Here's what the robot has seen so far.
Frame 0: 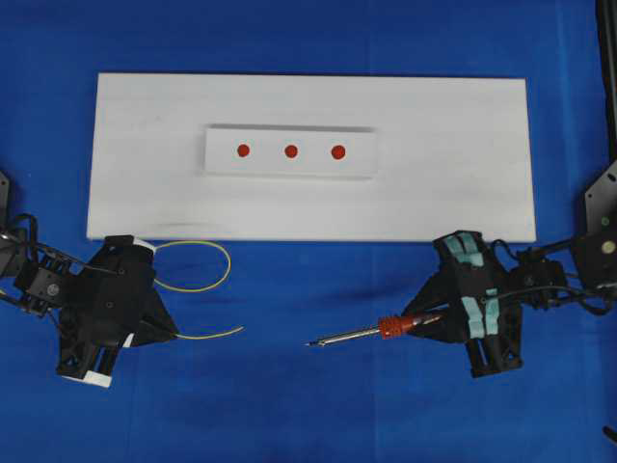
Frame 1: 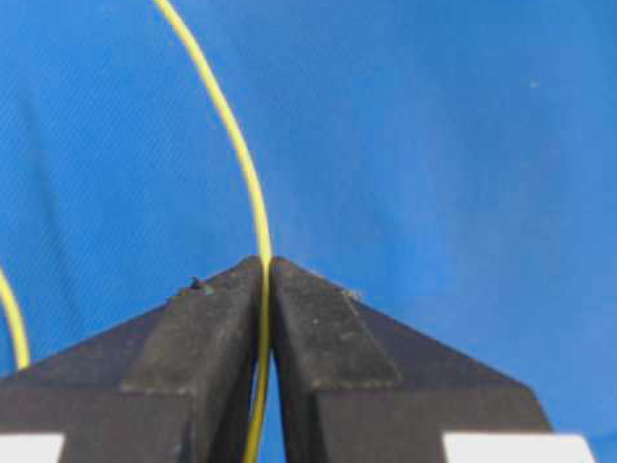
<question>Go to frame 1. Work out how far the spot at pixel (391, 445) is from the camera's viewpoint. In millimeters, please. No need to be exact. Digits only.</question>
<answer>70</answer>
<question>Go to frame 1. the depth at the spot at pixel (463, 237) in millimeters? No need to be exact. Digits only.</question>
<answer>259</answer>
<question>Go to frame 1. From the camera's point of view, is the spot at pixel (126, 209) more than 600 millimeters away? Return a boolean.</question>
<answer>False</answer>
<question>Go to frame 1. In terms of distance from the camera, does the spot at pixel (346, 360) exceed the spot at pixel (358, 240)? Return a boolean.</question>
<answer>False</answer>
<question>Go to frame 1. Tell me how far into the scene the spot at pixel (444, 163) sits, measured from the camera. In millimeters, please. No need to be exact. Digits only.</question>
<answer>261</answer>
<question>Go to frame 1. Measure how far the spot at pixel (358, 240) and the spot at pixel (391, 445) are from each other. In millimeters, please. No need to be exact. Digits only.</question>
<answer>181</answer>
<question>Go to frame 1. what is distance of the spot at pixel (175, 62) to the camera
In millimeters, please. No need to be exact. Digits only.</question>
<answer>243</answer>
